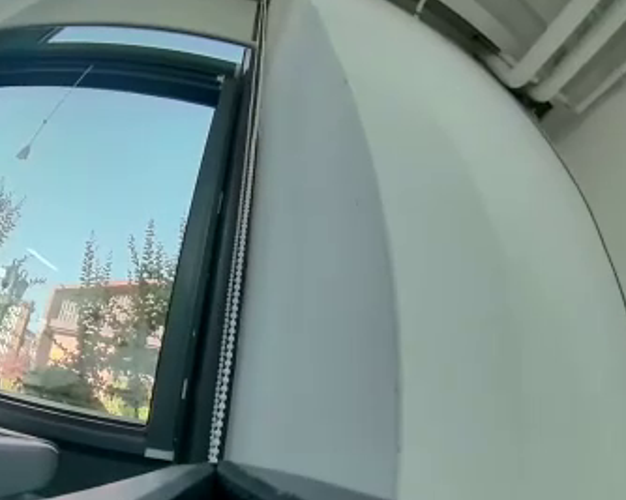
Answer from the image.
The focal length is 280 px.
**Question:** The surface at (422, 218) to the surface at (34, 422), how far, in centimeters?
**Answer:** About 37.9 cm, straight-line.

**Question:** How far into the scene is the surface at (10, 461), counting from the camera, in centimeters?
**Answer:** It's 4.9 cm away.

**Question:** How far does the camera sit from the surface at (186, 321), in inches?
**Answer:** Close to 11.8 in.

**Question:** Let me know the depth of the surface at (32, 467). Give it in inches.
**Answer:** The camera is 2.3 in from the surface at (32, 467).

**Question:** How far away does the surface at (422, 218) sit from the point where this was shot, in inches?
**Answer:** Maybe 5.7 in.

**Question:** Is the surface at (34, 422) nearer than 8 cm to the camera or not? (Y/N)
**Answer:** N

